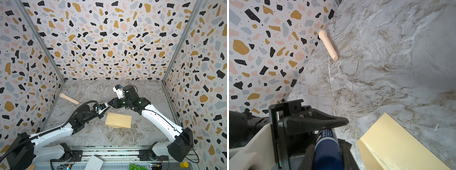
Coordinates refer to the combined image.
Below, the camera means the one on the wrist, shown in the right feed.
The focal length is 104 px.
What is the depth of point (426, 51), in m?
0.29
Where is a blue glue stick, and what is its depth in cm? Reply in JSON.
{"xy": [327, 159], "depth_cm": 7.3}
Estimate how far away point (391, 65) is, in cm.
33.9
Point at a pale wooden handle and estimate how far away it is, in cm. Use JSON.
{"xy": [328, 46], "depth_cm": 52.2}
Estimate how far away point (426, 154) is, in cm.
23.4
